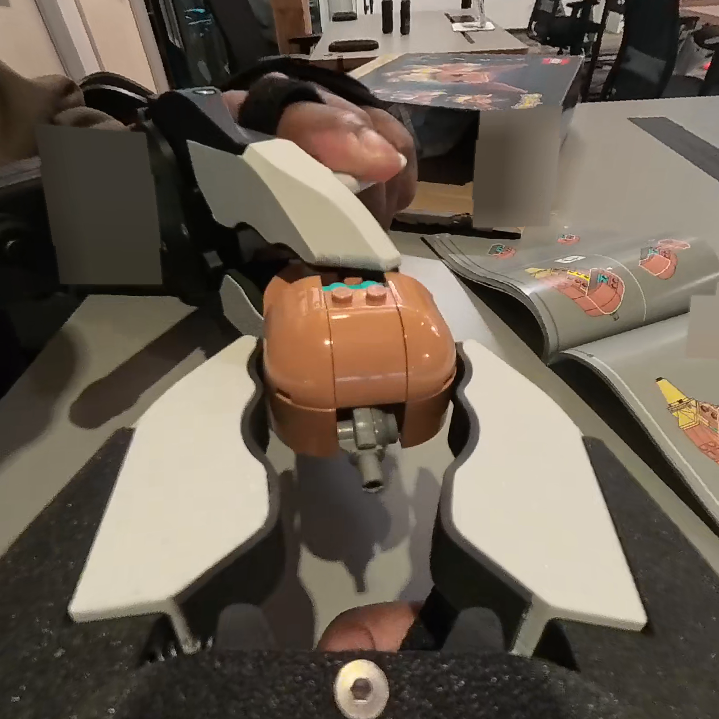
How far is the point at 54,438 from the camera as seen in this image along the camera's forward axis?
253 mm

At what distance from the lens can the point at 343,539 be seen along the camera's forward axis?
7.85 inches

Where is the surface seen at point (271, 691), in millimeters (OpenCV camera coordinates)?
(-10, 36, 49)

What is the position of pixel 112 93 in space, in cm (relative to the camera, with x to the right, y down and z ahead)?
(-22.1, -23.6, 41.8)

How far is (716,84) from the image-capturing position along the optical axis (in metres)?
1.892

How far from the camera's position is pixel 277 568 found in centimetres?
7.7

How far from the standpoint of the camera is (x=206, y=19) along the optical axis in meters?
4.014

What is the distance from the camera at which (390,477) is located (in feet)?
0.728

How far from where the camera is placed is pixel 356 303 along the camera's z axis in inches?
4.20

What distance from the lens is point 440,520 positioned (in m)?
0.073

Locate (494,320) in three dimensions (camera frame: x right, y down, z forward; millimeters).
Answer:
(91, -25, 310)

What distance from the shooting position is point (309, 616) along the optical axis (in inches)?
6.93
